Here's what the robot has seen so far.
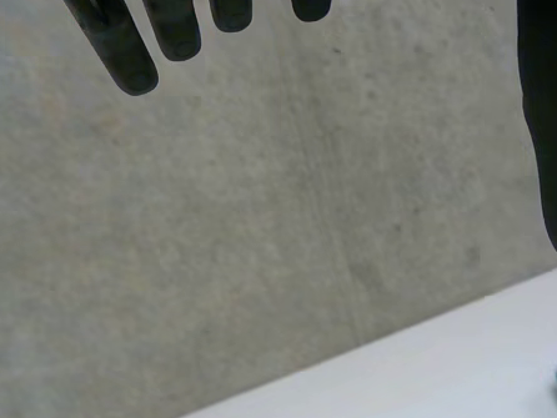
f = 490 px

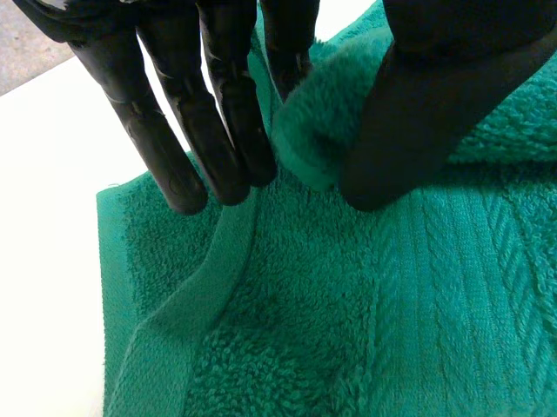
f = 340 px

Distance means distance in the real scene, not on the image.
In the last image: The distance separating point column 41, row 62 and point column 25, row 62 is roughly 2cm.
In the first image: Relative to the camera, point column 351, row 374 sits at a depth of 65cm.
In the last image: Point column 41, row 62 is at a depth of 50cm.
